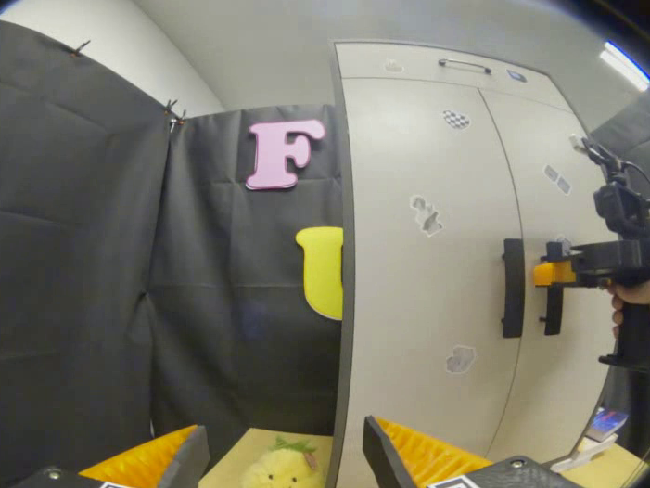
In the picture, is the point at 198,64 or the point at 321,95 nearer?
the point at 198,64

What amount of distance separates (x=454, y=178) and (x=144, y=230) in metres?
0.927

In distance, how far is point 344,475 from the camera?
1.193ft

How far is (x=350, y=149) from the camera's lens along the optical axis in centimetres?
44.5

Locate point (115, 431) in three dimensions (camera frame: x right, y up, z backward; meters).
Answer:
(-0.600, -0.616, -0.531)

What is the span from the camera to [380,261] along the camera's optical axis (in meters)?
0.410

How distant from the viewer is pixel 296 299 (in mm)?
901

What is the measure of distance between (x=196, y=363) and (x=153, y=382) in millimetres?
198

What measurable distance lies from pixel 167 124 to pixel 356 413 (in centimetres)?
133.8

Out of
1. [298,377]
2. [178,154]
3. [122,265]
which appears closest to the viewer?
[122,265]

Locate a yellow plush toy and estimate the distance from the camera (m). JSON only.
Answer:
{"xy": [280, 481], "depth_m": 0.399}

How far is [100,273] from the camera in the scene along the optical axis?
2.158 feet

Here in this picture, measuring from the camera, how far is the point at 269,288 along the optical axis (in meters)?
0.913

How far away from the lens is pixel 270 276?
0.923 meters

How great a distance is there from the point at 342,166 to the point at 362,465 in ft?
1.829

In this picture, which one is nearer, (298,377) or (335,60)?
(335,60)

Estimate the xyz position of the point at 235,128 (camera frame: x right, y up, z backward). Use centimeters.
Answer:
(-33.8, 54.4, -108.4)

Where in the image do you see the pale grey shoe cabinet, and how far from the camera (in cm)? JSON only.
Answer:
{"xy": [422, 293], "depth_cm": 39.7}

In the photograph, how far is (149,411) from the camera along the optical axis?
0.699 m
